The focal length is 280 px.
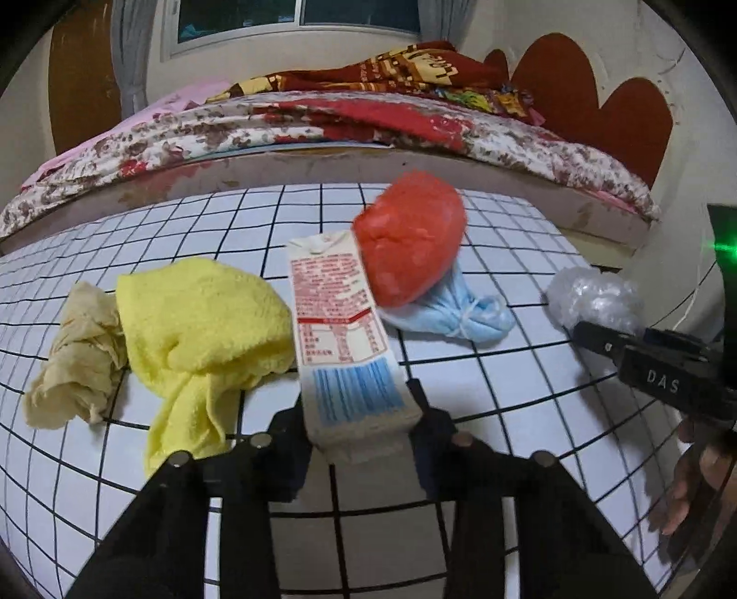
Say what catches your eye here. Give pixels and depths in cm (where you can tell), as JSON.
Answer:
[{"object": "window", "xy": [295, 14]}, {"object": "red bag", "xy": [409, 240], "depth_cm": 12.8}]

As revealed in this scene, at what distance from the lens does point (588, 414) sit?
5.12 inches

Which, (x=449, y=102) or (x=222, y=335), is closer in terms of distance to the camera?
(x=222, y=335)

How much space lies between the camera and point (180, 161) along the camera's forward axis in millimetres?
302

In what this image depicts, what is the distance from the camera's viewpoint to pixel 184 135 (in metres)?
0.292

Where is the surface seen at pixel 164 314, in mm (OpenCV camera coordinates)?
(-92, 0, 110)

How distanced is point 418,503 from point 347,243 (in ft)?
0.431

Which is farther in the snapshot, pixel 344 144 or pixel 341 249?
pixel 344 144

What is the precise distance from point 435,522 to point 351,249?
0.138 m

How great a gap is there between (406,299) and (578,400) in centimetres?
13.6

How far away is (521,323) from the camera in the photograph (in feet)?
0.593

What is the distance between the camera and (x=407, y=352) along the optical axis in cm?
16.2

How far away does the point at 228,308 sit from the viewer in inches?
4.33

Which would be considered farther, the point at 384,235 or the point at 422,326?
the point at 422,326

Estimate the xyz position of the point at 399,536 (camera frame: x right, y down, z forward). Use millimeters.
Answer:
(17, 96, 94)

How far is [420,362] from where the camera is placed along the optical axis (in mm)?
157

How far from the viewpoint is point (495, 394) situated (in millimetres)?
144

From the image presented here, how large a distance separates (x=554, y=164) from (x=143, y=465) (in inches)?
26.09
